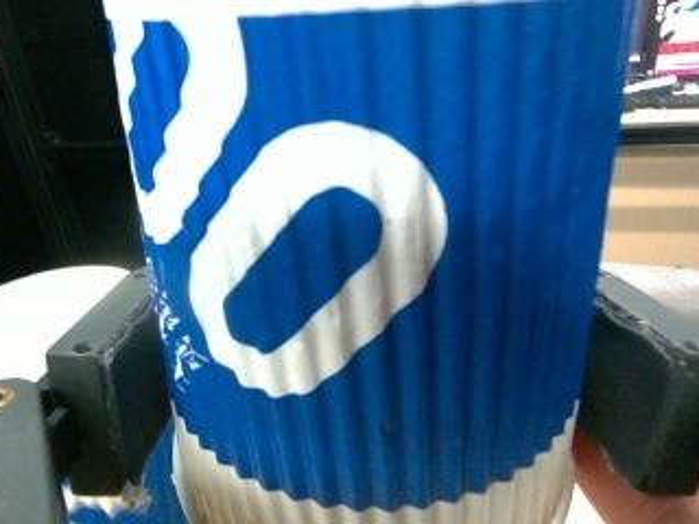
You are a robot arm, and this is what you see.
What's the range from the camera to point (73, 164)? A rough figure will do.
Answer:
124 centimetres
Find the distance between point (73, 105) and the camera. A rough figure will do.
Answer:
117 centimetres
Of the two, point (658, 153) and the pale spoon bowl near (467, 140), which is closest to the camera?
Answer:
I can't answer that: there isn't a pale spoon bowl in the photo.
